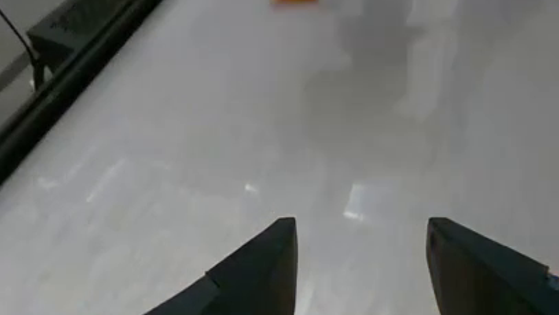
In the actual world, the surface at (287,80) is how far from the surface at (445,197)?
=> 168 millimeters
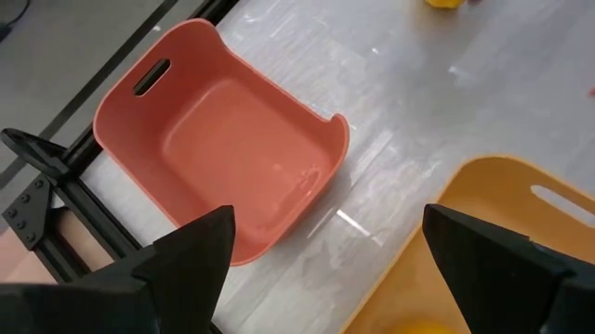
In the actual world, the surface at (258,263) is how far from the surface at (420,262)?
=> 150 millimeters
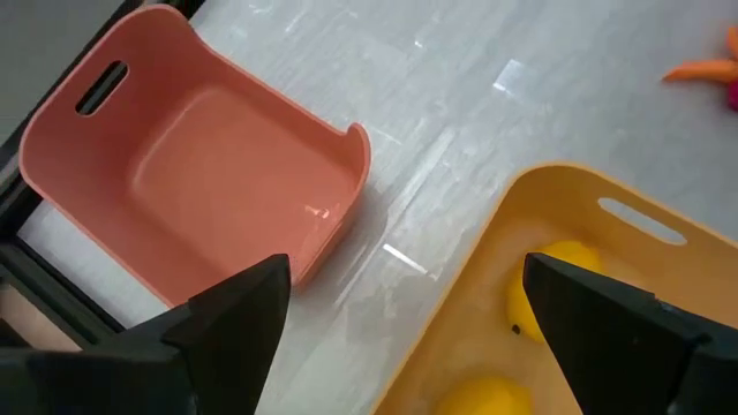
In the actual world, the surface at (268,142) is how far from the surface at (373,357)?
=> 187 millimeters
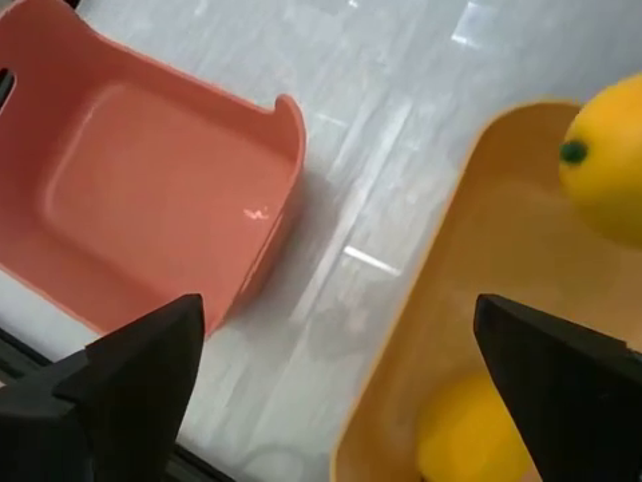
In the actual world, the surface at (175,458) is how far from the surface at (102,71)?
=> 266 millimeters
